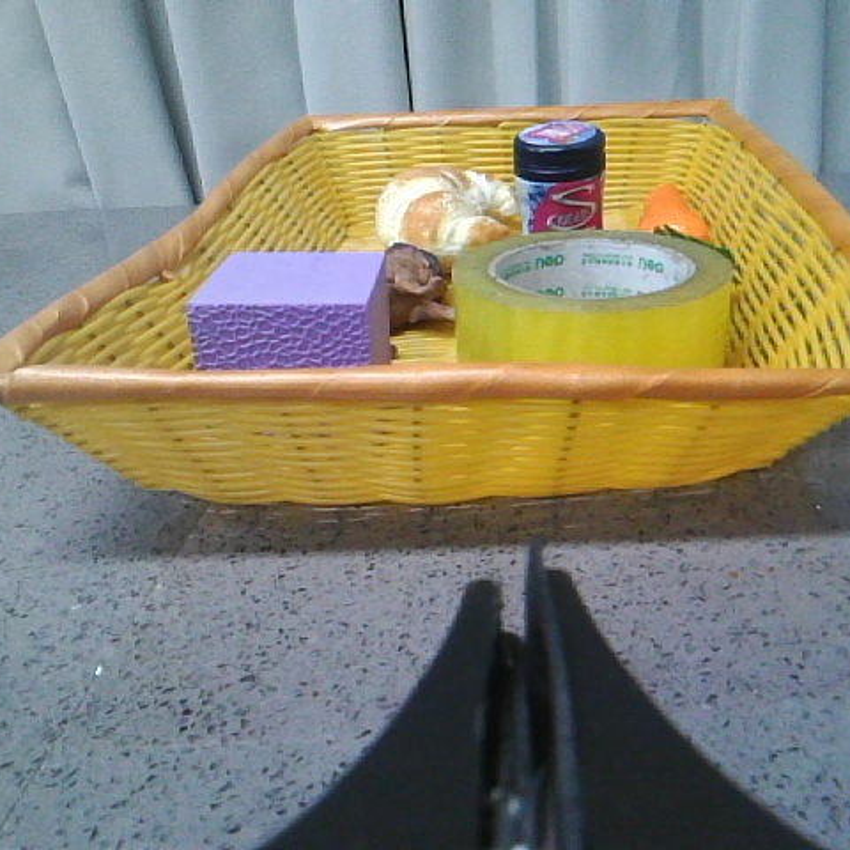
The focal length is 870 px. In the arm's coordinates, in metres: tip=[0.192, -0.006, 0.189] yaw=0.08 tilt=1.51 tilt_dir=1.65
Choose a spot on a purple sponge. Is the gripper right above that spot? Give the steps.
Purple sponge: at (289, 307)
Where the gripper would land: below the image
Offset right in the image ≈ -0.077 m
Offset up in the image ≈ 0.187 m
Image right, in the arm's axes = (cos(yaw), sin(yaw)) = (cos(0.08), sin(0.08)) = (0.997, 0.080)
Image up, in the arm's axes = (-sin(yaw), cos(yaw)) = (-0.080, 0.997)
Move = offset right × image right + offset up × image up = -0.077 × (0.997, 0.080) + 0.187 × (-0.080, 0.997) = (-0.092, 0.180) m
Goal = tip + move = (0.192, -0.006) + (-0.092, 0.180) = (0.100, 0.174) m
Length of the move = √((-0.092)² + 0.180²) = 0.202 m
Lined up (within 0.02 m)? 0.202 ≥ 0.02, so no
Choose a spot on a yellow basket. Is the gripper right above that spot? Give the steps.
Yellow basket: at (477, 434)
Where the gripper would land: below the image
Offset right in the image ≈ -0.016 m
Offset up in the image ≈ 0.143 m
Image right, in the arm's axes = (cos(yaw), sin(yaw)) = (cos(0.08), sin(0.08)) = (0.997, 0.080)
Image up, in the arm's axes = (-sin(yaw), cos(yaw)) = (-0.080, 0.997)
Move = offset right × image right + offset up × image up = -0.016 × (0.997, 0.080) + 0.143 × (-0.080, 0.997) = (-0.027, 0.141) m
Goal = tip + move = (0.192, -0.006) + (-0.027, 0.141) = (0.165, 0.135) m
Length of the move = √((-0.027)² + 0.141²) = 0.144 m
Lined up (within 0.02 m)? 0.144 ≥ 0.02, so no
